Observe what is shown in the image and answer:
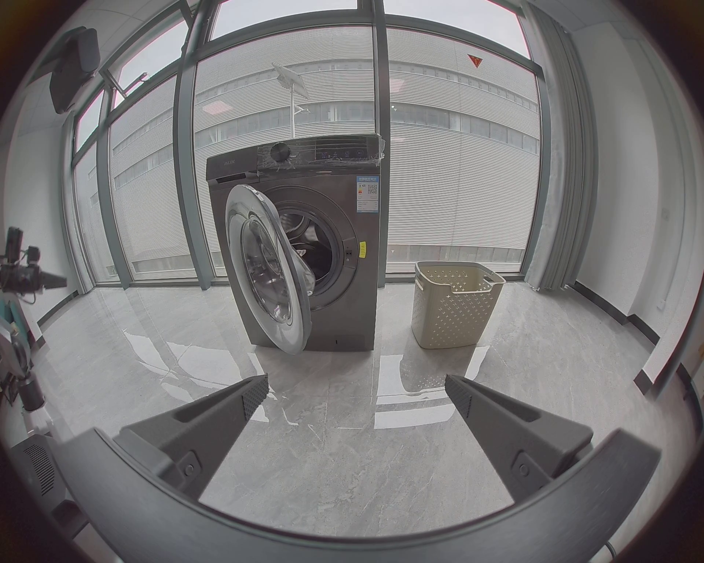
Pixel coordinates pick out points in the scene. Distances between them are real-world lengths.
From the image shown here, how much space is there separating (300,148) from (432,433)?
97.1cm

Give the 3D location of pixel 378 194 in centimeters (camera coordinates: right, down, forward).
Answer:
(7.6, -25.9, 53.9)

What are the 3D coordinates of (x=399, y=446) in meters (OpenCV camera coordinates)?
(0.141, 0.509, 0.456)

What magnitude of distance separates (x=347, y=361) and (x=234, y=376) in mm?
501

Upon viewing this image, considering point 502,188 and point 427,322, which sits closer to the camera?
point 427,322

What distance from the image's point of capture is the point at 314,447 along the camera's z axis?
0.458m

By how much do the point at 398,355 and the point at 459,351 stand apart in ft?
0.989

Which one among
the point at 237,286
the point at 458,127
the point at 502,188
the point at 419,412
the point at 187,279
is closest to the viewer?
the point at 419,412

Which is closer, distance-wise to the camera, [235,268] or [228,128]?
[235,268]

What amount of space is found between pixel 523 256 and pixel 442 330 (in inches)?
59.01

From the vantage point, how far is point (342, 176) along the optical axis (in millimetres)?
513

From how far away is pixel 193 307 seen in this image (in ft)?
3.752

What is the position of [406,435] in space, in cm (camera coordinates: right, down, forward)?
(16.7, 49.4, 48.5)

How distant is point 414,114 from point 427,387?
150.5 centimetres

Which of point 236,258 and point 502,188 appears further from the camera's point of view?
point 502,188

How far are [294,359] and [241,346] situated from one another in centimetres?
30.8

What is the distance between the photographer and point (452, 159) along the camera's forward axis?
107.9cm

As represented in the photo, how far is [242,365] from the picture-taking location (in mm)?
736

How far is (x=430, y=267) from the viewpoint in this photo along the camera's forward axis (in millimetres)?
903

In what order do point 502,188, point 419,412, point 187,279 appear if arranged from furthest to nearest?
point 187,279
point 502,188
point 419,412

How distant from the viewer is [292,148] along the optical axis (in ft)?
1.558

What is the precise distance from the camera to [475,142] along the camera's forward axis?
39.66 inches

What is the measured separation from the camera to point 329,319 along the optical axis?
74.4cm
